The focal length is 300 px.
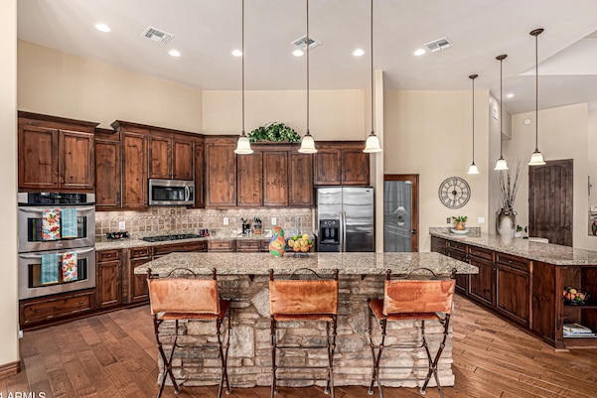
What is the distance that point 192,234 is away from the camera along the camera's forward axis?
206 inches

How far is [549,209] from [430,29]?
18.9 feet

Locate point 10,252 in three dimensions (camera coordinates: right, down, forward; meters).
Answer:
(-2.56, 0.48, 2.58)

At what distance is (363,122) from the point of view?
5.67m

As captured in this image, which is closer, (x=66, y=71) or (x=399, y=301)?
(x=399, y=301)

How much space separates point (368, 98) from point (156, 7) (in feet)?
11.9

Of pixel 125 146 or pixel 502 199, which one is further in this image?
pixel 502 199

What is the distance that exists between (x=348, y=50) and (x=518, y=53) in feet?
7.80

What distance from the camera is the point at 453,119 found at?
5.67 m

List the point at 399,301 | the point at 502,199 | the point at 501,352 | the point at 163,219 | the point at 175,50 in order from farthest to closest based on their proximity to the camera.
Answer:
the point at 502,199
the point at 163,219
the point at 175,50
the point at 501,352
the point at 399,301

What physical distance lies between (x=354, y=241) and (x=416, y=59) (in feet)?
9.41

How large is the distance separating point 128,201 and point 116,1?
8.43ft

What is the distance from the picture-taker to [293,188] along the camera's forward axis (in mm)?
5296

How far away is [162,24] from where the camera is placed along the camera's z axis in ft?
11.2

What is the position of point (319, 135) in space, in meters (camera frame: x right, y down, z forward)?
(0.40, -1.22, 5.74)

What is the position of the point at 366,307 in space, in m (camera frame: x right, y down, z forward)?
(0.56, 0.91, 2.47)

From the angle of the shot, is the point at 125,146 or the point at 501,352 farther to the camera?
the point at 125,146

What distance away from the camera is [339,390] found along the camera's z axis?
93.4 inches

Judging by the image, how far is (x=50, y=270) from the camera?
342 centimetres

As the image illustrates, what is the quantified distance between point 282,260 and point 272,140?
10.2 feet

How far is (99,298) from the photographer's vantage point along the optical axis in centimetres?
386

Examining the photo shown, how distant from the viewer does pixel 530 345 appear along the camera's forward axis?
3.14 meters

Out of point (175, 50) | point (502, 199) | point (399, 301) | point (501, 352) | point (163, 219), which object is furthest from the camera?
point (502, 199)
